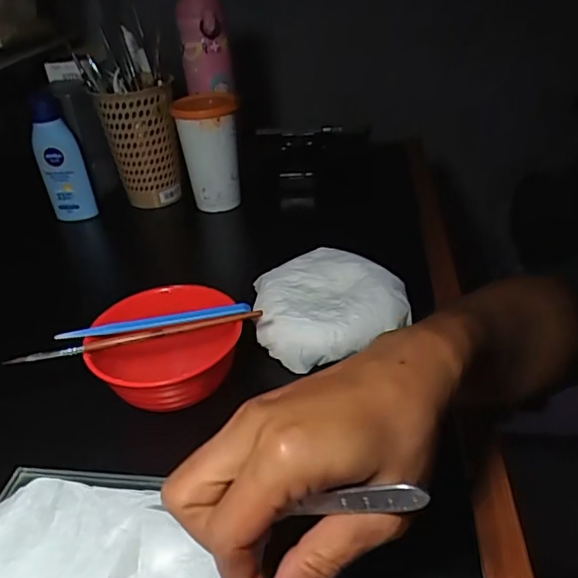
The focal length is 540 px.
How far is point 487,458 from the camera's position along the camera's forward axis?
12.81 inches

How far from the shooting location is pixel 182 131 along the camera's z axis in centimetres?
60.9

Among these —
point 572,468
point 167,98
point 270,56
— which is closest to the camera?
point 167,98

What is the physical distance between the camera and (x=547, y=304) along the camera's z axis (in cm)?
35.0

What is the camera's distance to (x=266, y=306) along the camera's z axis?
431mm

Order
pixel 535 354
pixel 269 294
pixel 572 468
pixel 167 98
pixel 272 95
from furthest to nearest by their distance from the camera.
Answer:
pixel 572 468
pixel 272 95
pixel 167 98
pixel 269 294
pixel 535 354

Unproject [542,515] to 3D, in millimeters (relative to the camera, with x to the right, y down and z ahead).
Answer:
(494, 440, 1049)

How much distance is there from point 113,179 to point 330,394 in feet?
1.862

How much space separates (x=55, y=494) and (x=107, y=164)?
490 millimetres

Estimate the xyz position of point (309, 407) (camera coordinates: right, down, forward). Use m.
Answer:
(0.009, 0.050, 0.228)

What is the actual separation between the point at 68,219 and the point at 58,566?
468mm

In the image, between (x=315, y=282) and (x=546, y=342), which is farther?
(x=315, y=282)

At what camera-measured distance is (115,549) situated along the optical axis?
285mm

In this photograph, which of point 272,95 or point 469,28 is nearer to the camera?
point 469,28

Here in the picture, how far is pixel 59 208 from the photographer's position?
0.654 meters

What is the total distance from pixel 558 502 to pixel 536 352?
2.933 feet

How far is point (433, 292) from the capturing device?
99.2 centimetres

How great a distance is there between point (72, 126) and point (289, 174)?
26.6 cm

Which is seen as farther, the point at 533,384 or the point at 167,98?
the point at 167,98

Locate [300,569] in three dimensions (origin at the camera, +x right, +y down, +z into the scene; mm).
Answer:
(5, 117, 226)

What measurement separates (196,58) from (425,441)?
0.546 m

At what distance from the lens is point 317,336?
39.9 cm

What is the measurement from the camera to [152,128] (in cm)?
61.9
